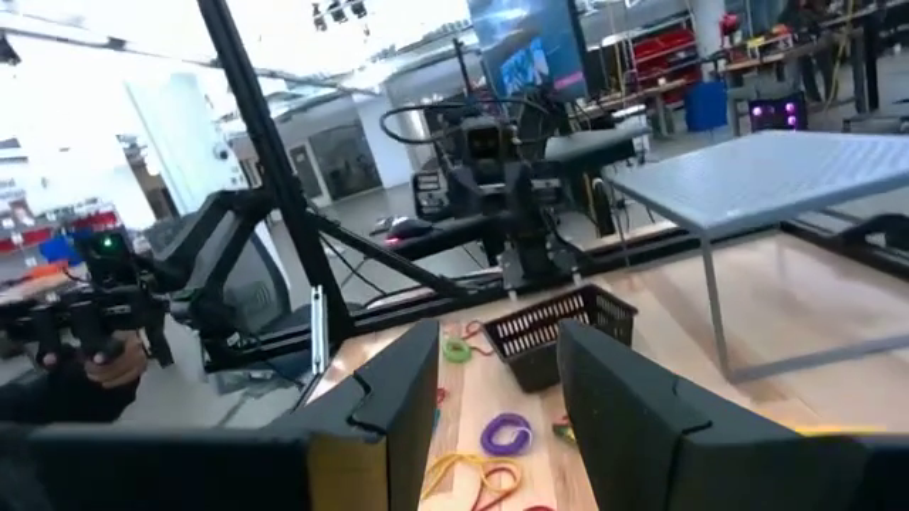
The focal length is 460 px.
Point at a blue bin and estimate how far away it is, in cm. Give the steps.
Location: (705, 98)
Opposite edges: (705, 83), (705, 131)
Size in the image = 131 - 83 = 48 px
Actual size ≈ 38.5 cm
Depth = focal length * actual size / size in the image = 460 * 38.5 / 48 = 369.0 cm
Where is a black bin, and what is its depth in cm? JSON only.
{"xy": [521, 334], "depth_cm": 58.1}
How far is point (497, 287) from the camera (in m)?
0.775
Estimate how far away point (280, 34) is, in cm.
405.1
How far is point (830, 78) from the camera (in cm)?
380.9
